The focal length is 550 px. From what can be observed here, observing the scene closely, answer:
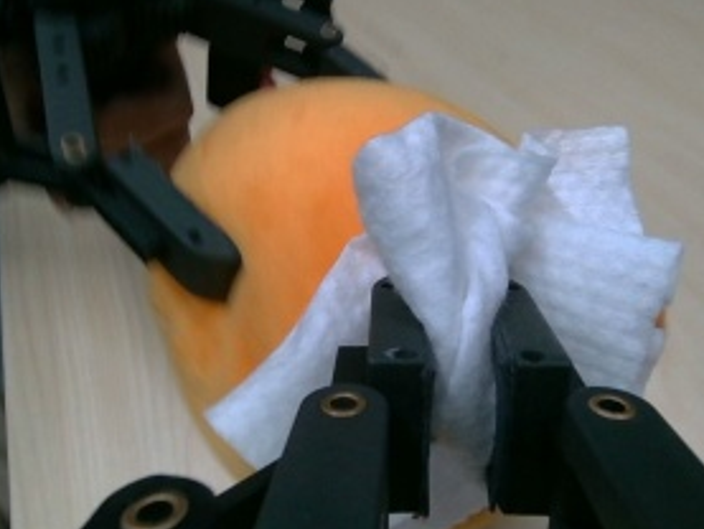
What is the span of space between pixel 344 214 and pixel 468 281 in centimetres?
3.2

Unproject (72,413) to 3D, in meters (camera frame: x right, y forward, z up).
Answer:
(-0.113, 0.230, -0.061)

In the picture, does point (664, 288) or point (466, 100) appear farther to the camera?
point (466, 100)

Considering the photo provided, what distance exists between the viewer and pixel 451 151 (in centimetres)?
9.7

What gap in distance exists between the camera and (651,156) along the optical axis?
0.998 ft

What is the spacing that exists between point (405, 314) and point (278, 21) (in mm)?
125

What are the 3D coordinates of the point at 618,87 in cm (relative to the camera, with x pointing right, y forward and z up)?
(17.8, 35.7, 11.7)

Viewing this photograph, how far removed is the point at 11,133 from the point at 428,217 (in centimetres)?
11.2

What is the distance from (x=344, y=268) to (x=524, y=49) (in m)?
0.370

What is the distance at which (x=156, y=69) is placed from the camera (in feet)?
0.623

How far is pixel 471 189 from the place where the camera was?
0.097 metres

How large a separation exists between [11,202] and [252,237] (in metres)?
0.285

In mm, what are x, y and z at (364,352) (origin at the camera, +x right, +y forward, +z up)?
(2, 86, -14)

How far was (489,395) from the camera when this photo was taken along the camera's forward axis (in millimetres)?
83

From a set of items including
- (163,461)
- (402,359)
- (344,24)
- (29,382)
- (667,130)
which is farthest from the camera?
(344,24)

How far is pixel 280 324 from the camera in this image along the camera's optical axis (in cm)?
11.2

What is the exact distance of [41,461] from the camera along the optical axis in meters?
0.217

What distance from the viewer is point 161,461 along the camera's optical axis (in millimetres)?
211

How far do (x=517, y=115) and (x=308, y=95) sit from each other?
0.242 m

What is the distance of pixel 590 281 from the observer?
3.83 inches

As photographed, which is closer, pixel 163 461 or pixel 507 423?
pixel 507 423

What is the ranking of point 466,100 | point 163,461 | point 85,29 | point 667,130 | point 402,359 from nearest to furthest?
point 402,359 < point 85,29 < point 163,461 < point 667,130 < point 466,100

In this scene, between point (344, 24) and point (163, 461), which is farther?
point (344, 24)
